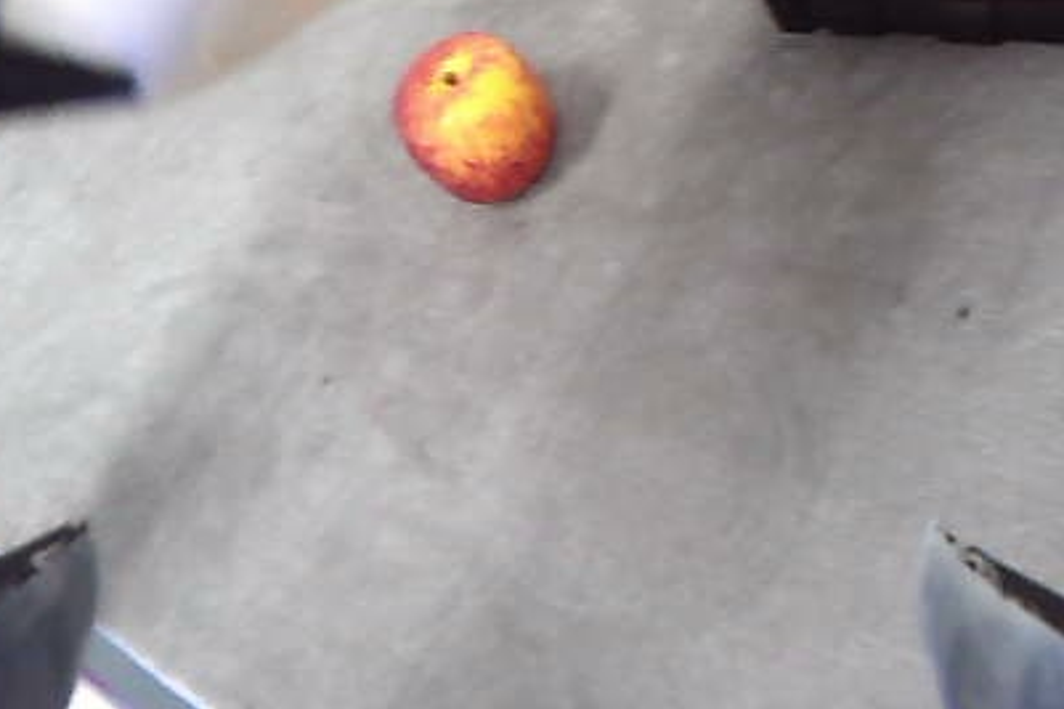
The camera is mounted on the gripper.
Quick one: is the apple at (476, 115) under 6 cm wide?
no

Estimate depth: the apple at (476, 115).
52.7 cm

